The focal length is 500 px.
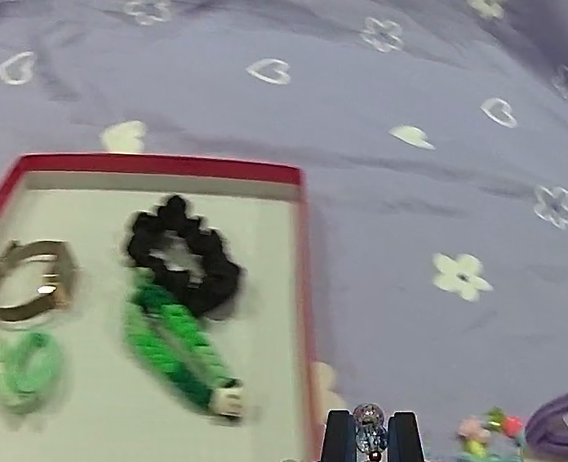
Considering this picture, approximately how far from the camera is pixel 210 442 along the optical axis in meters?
0.229

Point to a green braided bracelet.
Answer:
(170, 351)

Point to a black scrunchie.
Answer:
(184, 256)

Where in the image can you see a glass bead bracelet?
(369,457)

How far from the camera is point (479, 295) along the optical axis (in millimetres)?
325

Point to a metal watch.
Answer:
(24, 285)

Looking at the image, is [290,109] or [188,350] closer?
[188,350]

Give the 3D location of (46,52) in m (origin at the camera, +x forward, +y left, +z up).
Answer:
(0.420, 0.228, 0.172)

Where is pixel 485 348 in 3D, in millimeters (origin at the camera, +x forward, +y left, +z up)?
(292, -126, -72)

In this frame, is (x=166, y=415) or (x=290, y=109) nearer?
(x=166, y=415)

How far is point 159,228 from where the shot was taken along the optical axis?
0.313 metres

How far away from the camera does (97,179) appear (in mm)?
354

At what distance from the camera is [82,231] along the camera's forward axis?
0.326 meters

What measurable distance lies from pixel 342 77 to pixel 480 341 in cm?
28.7

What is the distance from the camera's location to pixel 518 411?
10.18 inches

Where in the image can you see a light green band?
(24, 371)

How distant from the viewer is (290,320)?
29.0 centimetres

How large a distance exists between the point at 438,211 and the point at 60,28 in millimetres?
388

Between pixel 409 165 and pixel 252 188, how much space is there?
0.441 feet

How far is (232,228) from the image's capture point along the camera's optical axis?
0.344m

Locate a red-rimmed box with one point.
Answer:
(303, 269)

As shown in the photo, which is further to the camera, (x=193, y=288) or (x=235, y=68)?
(x=235, y=68)

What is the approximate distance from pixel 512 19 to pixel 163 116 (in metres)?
0.416
